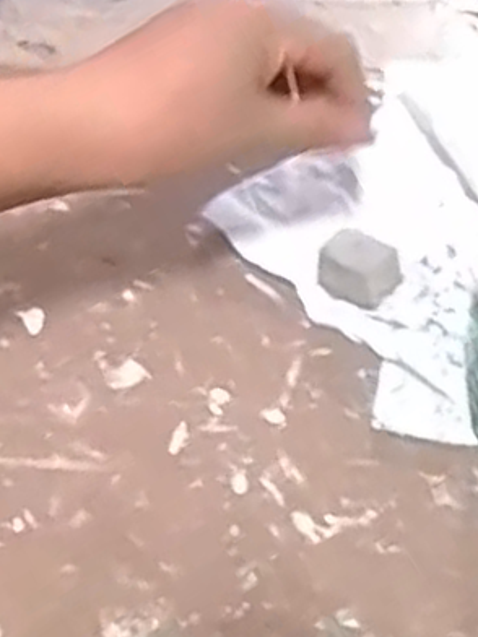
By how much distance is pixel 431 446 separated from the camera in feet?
1.490

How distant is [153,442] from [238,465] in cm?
3.6

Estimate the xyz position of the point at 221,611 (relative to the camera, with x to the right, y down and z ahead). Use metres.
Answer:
(-0.005, 0.105, 0.425)

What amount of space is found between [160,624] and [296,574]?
0.169 ft

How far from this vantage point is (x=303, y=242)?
1.674 ft

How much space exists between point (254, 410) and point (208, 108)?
138 mm

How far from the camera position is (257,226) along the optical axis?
0.518 m

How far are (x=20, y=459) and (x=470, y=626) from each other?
188 millimetres

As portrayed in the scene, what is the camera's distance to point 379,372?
0.474 m

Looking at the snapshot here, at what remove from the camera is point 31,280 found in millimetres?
528

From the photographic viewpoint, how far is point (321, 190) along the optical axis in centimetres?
52.8

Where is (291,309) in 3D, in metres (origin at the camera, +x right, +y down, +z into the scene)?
(0.024, -0.004, 0.502)

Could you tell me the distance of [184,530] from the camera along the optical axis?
446 mm

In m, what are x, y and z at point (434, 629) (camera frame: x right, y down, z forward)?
(0.071, 0.110, 0.413)

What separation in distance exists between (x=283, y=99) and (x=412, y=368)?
0.421ft

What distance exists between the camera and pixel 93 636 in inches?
16.72

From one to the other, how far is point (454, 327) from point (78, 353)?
0.161 meters

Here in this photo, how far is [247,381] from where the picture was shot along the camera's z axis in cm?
48.2

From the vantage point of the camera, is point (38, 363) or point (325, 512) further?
point (38, 363)
